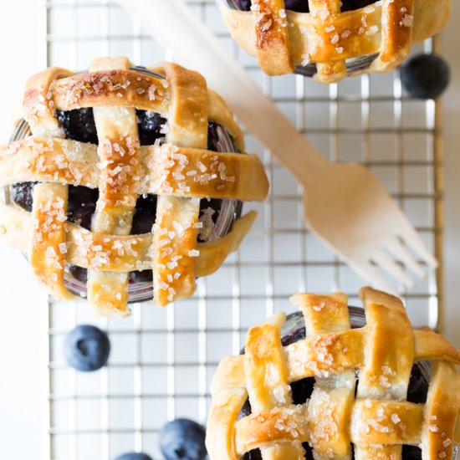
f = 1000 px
1. What is the distance between the camera and the fork tine located at column 416, row 243?
A. 46.9 centimeters
B. 22.0 centimeters
C. 68.5 centimeters
D. 32.1 centimeters
D
2. What depth would a depth sensor at the camera report for the dark purple berry located at column 425, row 76?
A. 32.0 centimeters
B. 69.8 centimeters
C. 151.9 centimeters
A
3. The fresh blueberry located at column 86, row 348: more than 70 centimeters from the lens or not?
A. No
B. Yes
A
4. Could you tell me how far apart the fork tine located at column 416, row 243 and pixel column 314, row 250 really are?
A. 3.6 centimeters
B. 6.4 centimeters
A
5. If I'm looking through this camera, how far away is pixel column 49, row 305?
A. 68.1 centimeters
B. 33.7 centimeters
B
6. At what distance from the camera does pixel column 204, row 363 appear?
A. 47.7 centimeters
B. 33.5 centimeters
C. 97.0 centimeters
D. 68.0 centimeters
B
7. From the fresh blueberry located at column 86, row 348, how far is the dark purple berry located at column 425, row 76?
A. 19.6 centimeters
B. 13.9 centimeters
B
